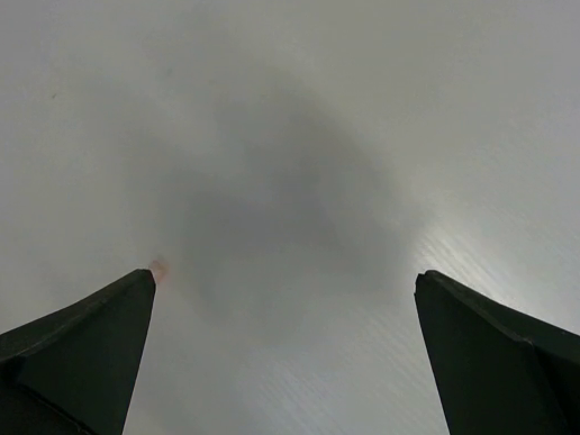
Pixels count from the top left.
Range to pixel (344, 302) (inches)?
From the lens, pixel (344, 302) is about 11.7 in away.
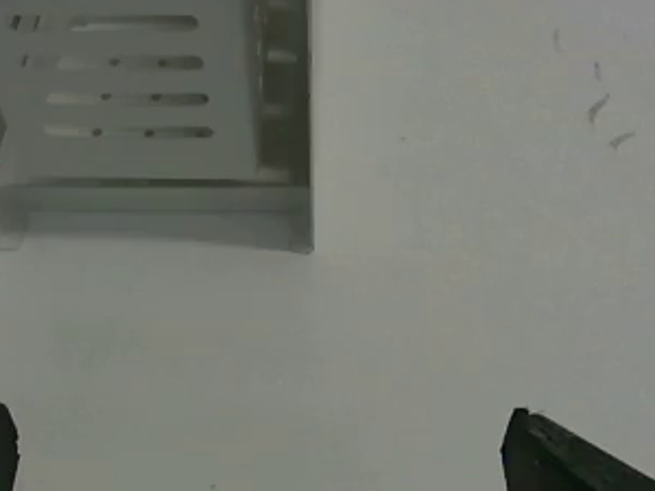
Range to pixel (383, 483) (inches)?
From the lens, pixel (383, 483) is about 9.1 in away.
